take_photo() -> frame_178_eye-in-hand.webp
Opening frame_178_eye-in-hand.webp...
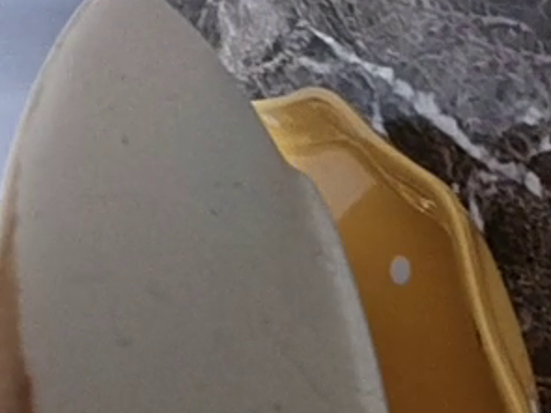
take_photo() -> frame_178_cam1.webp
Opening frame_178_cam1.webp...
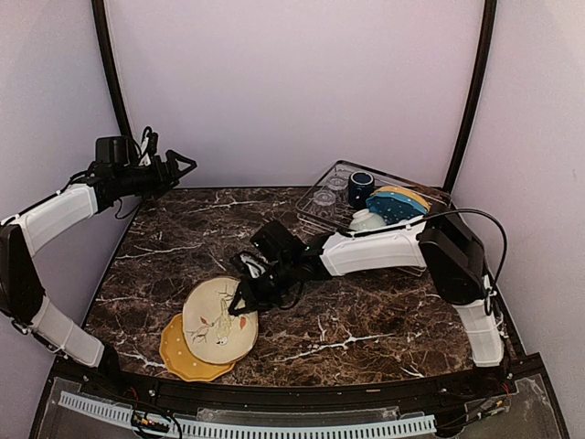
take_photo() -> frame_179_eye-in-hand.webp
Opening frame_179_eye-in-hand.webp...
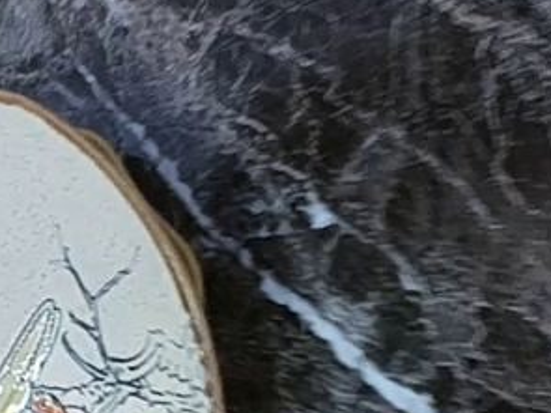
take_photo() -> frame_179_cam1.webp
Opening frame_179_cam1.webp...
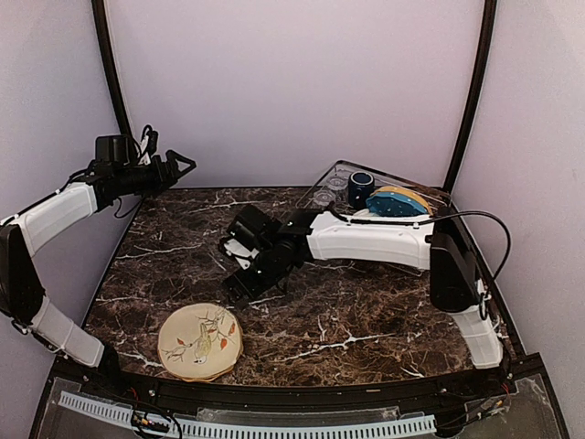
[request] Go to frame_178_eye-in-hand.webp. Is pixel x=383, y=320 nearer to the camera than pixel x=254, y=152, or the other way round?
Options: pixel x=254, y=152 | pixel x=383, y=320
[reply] pixel x=254, y=152
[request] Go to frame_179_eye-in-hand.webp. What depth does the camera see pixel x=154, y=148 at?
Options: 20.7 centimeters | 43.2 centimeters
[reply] 20.7 centimeters
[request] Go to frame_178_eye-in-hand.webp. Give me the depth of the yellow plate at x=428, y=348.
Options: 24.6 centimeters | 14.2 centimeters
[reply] 14.2 centimeters
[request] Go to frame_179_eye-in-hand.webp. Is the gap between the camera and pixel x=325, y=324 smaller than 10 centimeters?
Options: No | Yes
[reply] No
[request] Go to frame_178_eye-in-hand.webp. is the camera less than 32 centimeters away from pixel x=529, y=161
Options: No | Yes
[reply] Yes
